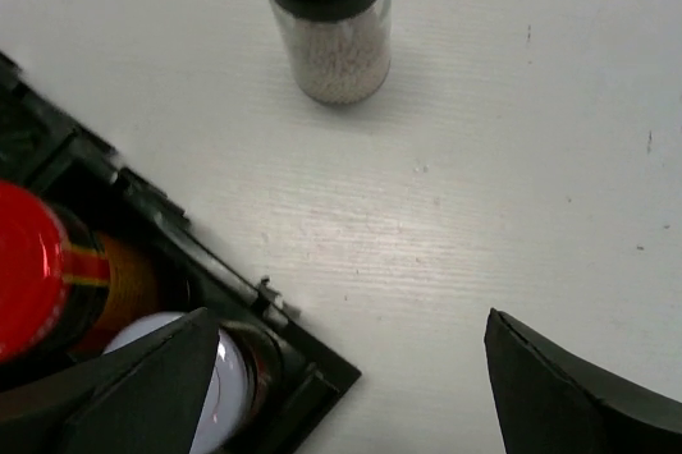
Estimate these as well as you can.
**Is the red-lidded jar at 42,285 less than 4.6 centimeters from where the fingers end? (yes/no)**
no

